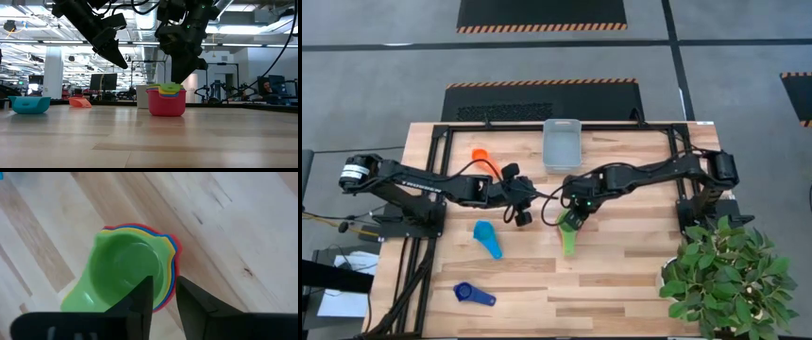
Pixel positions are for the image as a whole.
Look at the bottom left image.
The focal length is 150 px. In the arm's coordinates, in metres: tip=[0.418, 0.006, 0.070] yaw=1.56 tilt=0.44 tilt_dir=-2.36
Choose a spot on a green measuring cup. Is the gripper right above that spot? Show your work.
Green measuring cup: pixel (126, 272)
Spot straight below the gripper: (167, 280)
Gap right in the image ≈ -0.047 m
Gap up in the image ≈ -0.001 m
Image right, in the arm's axes = (cos(yaw), sin(yaw)) = (cos(1.56), sin(1.56)) = (0.011, 1.000)
Image up, in the arm's axes = (-sin(yaw), cos(yaw)) = (-1.000, 0.011)
Move = gap right × image right + gap up × image up = -0.047 × (0.011, 1.000) + (-0.001) × (-1.000, 0.011) = (0.000, -0.047) m
Goal = tip + move = (0.418, 0.006) + (0.000, -0.047) = (0.418, -0.041) m
Distance to move = √(0.000² + (-0.047)²) = 0.047 m
Lined up (within 0.02 m)? 0.047 ≥ 0.02, so no
